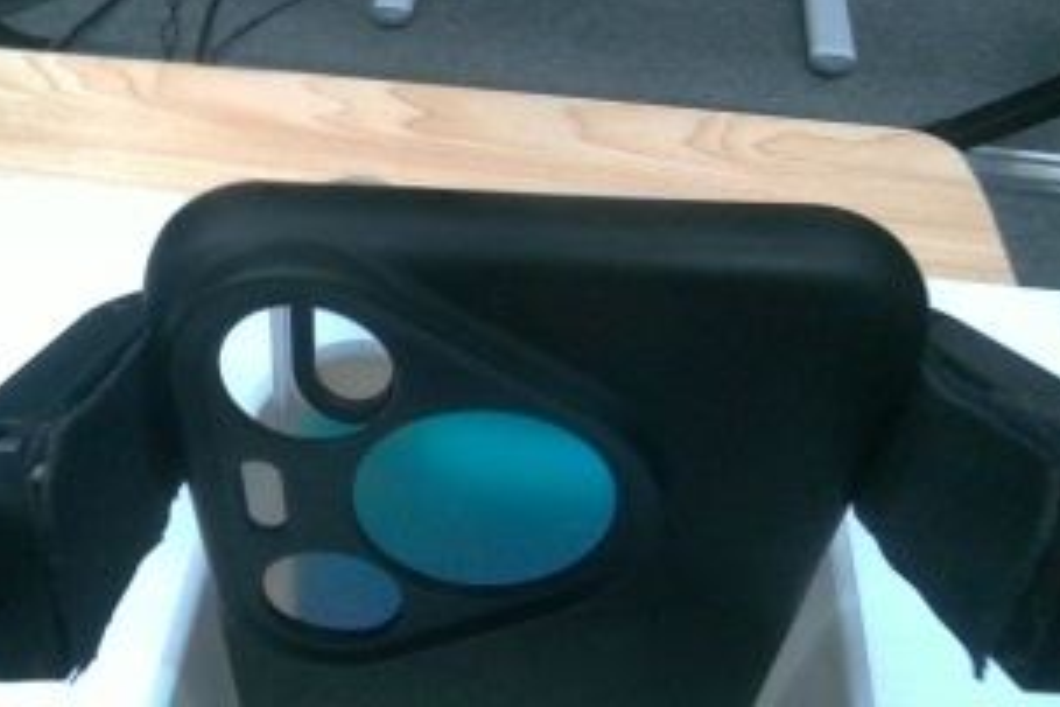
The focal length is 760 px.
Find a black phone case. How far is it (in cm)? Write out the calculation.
Position in the image: (561, 446)
Endpoints: (183, 446), (879, 446)
Size in the image = 879 − 183 = 696 px
Physical size ≈ 7.4 cm
Depth = focal length × physical size ÷ size in the image = 760 × 7.4 ÷ 696 = 8.1 cm
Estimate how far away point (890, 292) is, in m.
0.071
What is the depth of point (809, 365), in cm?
7.4
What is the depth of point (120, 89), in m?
0.349
